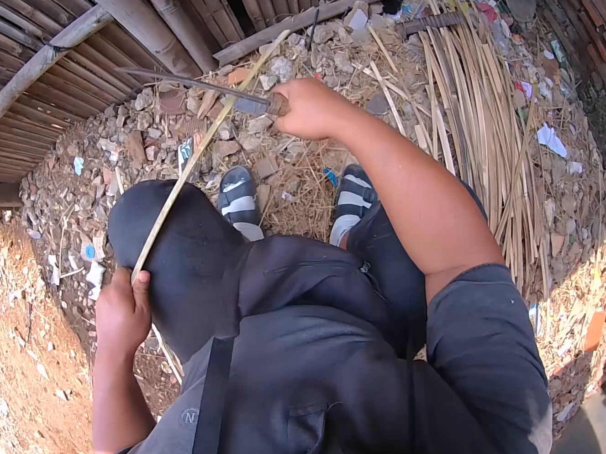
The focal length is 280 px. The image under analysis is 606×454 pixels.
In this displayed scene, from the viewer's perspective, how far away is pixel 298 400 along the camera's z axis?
0.22 m

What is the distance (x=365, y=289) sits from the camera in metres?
0.37

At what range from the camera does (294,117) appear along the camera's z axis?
339 mm

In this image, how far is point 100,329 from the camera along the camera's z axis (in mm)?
283

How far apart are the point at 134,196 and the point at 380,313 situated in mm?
383

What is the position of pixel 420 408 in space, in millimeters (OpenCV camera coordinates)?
(99, 143, 176)

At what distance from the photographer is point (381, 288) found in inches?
15.40

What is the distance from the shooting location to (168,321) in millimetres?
372

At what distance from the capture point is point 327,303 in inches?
14.94

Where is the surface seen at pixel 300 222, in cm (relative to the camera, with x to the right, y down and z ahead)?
(-0.8, -1.1, 72.2)

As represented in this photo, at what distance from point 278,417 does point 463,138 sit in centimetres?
78.5

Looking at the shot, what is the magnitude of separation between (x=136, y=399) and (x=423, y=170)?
46.4 cm

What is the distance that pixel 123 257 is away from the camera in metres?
0.34

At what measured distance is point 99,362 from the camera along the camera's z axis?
264 millimetres

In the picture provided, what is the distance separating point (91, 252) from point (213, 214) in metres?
0.68

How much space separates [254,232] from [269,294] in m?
0.34

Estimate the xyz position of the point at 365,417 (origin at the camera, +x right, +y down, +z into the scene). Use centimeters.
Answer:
(5.7, 15.2, 18.4)
